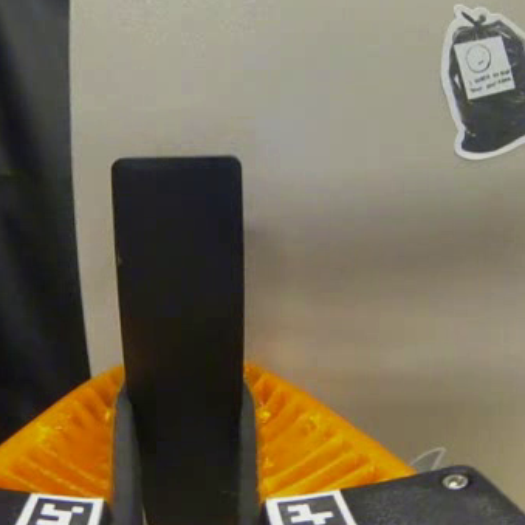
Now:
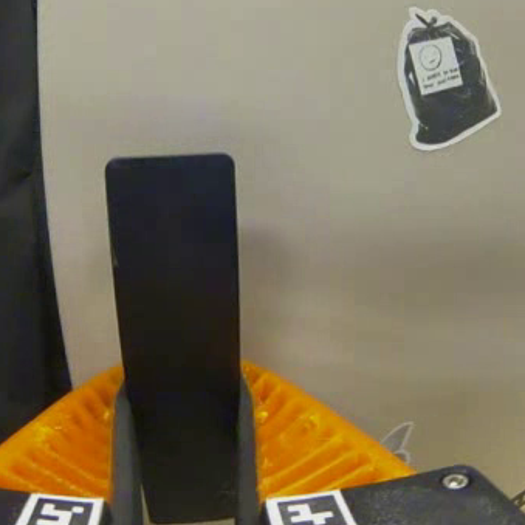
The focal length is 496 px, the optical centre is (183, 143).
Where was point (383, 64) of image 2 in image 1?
[425, 65]
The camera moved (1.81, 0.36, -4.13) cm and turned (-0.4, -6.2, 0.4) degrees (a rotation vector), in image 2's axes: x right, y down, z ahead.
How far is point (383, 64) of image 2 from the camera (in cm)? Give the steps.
Same point in image 1: (425, 65)
Lens distortion: too large to triangulate
Depth ≈ 16.6 cm
